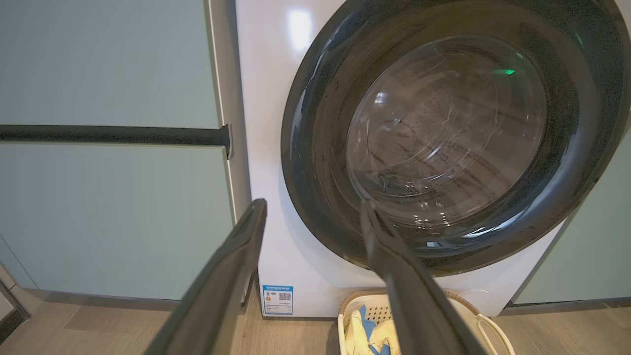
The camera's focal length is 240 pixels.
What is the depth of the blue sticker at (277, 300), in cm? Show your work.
Real size ≈ 6.9 cm
Edges: (262, 300), (293, 300)
Size in pixels = 293 − 262 = 31 px
Distance from the camera = focal length × real size ÷ size in pixels = 240 × 6.9 ÷ 31 = 53.4 cm
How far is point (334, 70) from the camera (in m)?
0.30
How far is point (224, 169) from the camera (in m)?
0.39
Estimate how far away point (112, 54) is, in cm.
30.3
